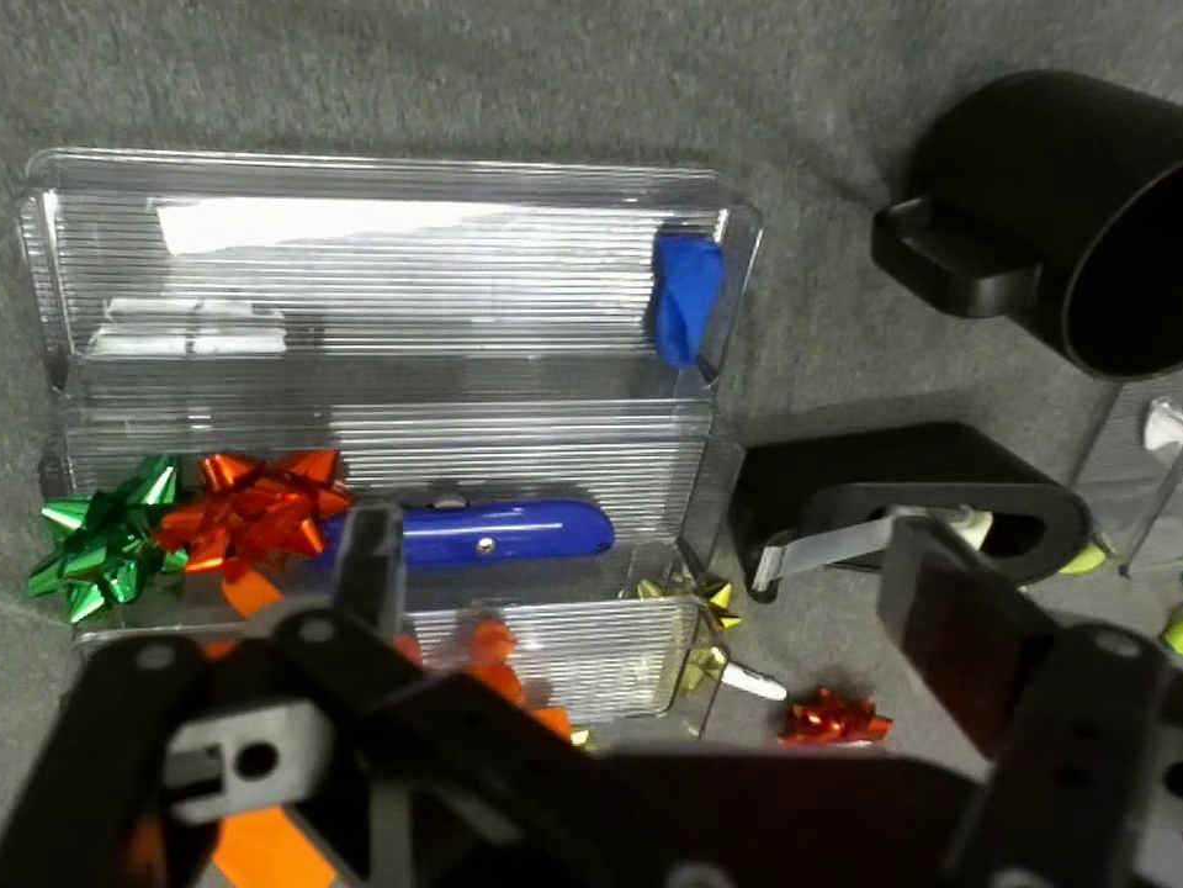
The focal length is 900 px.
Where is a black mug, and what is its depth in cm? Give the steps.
Position in the image: (1035, 199)
Edges: (1046, 344), (1125, 88)
Size in pixels = sqrt((1125 - 1046)**2 + (344 - 88)**2) = 268 px
Physical size ~ 9.3 cm
Depth = focal length * physical size / size in pixels = 900 * 9.3 / 268 = 31.2 cm
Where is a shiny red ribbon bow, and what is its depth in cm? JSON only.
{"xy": [253, 507], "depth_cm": 31.2}
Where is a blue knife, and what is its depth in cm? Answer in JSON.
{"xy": [508, 532], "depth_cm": 36.0}
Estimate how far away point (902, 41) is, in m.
0.334
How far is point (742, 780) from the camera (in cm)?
9.2
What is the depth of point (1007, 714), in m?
0.126
